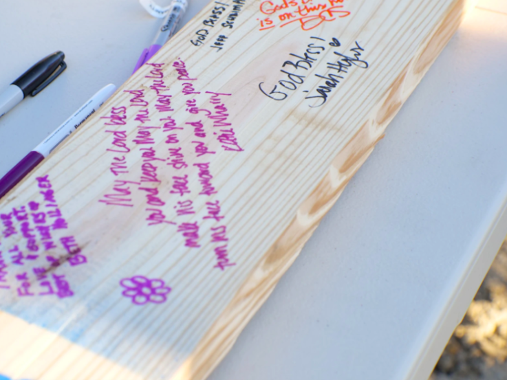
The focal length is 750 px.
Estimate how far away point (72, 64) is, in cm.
57.4
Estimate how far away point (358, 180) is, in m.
0.480
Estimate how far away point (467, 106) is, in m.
0.516
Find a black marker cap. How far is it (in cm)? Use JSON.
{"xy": [41, 74], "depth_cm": 55.2}
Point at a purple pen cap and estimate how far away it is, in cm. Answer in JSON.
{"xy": [12, 179], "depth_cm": 48.4}
